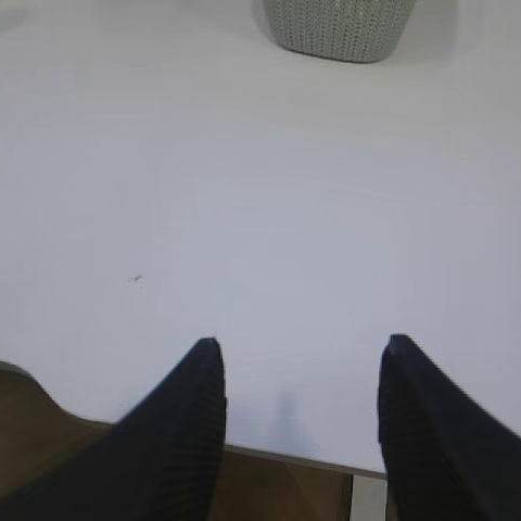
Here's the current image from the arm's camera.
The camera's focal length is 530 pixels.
alignment offset from the tool axis to the sage-green basket at (359, 32)	6.3cm to the right, then 4.4cm up
end effector advance needed to reach the sage-green basket at (359, 32)	42.1cm
